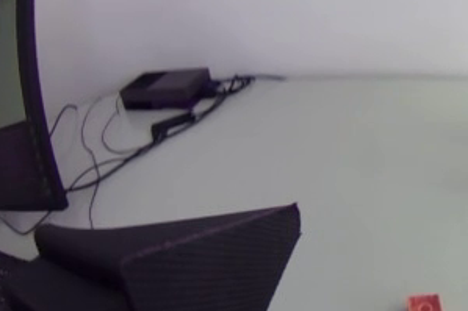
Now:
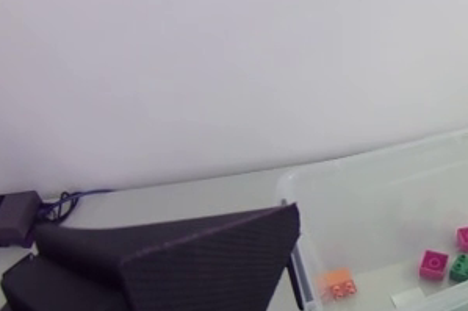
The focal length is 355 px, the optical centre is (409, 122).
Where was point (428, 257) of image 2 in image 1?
out of view
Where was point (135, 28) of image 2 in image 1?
out of view
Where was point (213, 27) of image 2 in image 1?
out of view
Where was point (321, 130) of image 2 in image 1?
out of view
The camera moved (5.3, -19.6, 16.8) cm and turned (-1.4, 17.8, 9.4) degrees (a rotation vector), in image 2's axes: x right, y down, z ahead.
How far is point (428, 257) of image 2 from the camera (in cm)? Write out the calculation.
Same point in image 1: out of view, so can't triangulate
Depth ≈ 44.9 cm
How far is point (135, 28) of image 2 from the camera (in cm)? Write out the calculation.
Same point in image 1: out of view, so can't triangulate
Depth ≈ 41.6 cm
